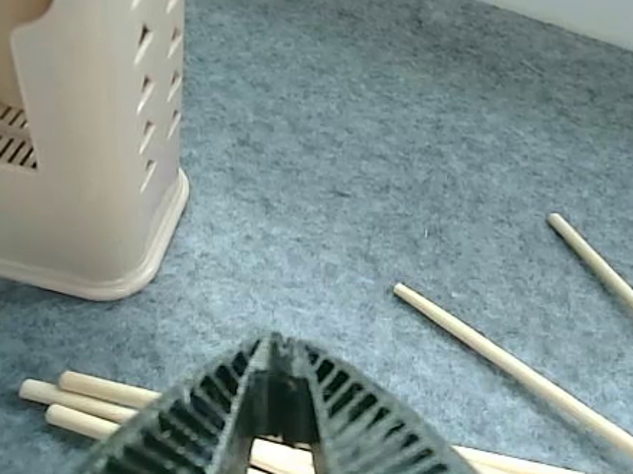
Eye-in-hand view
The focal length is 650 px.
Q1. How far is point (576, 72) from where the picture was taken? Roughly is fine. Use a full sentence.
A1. The distance between the lens and point (576, 72) is 38 cm.

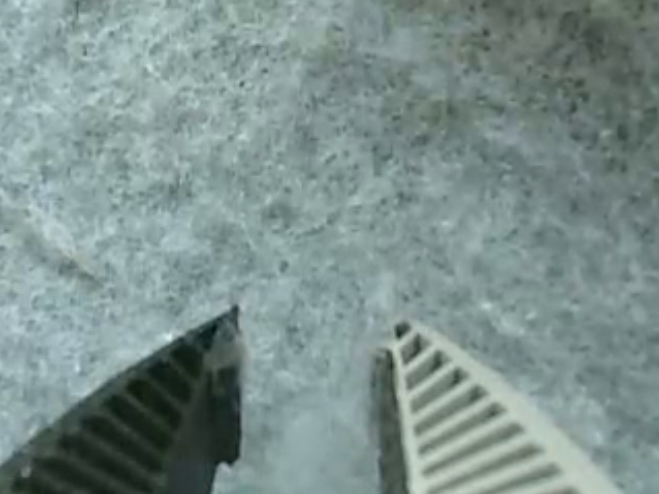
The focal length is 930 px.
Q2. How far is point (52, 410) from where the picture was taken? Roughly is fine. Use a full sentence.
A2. The distance between the lens and point (52, 410) is 14 cm.

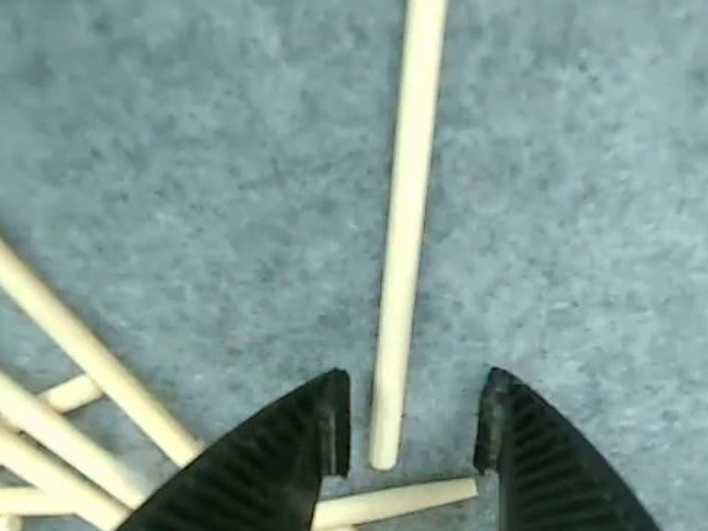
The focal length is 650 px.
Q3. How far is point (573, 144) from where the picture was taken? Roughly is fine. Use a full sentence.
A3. The distance between the lens and point (573, 144) is 10 cm.

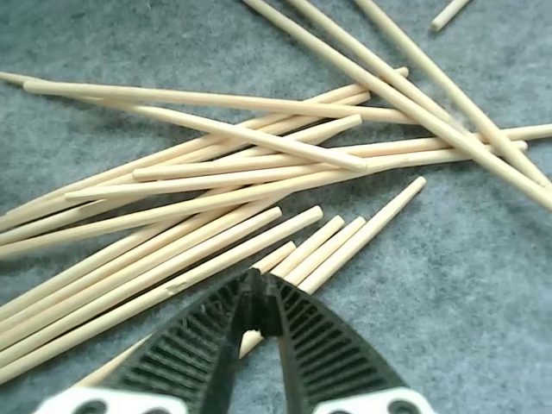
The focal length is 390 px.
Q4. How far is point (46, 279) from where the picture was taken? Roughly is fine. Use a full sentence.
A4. The distance between the lens and point (46, 279) is 16 cm.

